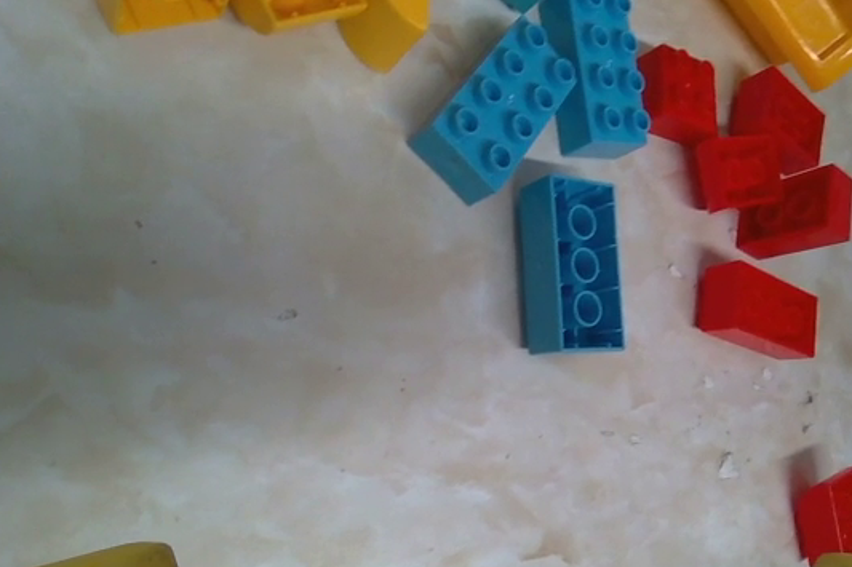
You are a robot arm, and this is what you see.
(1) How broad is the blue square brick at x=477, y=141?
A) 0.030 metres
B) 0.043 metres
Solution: A)
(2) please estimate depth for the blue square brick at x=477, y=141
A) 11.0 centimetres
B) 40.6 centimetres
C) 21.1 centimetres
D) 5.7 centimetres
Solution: C)
